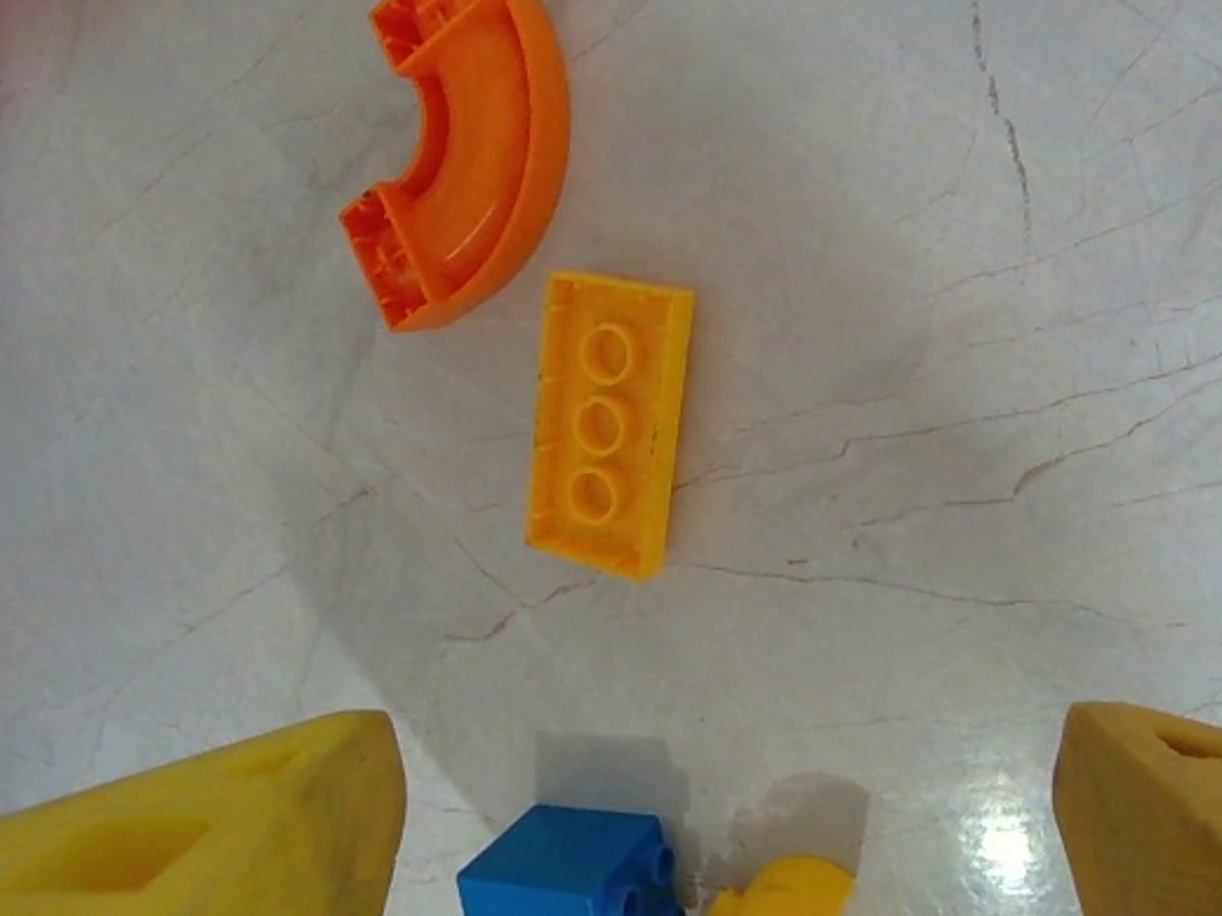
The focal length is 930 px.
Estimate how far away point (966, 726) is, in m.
0.189
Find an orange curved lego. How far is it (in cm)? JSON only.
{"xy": [443, 236], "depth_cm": 21.2}
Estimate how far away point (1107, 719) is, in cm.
8.4
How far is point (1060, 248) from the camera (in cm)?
16.8
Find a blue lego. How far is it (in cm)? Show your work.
Pixel: (568, 891)
Edge pixels: (460, 888), (672, 888)
Span in the image = 672 − 460 = 212 px
Real span ≈ 5.0 cm
Distance = focal length × real span / span in the image = 930 × 5.0 / 212 = 21.9 cm
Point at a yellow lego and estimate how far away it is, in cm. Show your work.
Pixel: (615, 335)
Edge pixels: (588, 564), (622, 281)
Span in the image = √((622 − 588)² + (564 − 281)²) = 285 px
Real span ≈ 6.3 cm
Distance = focal length × real span / span in the image = 930 × 6.3 / 285 = 20.6 cm
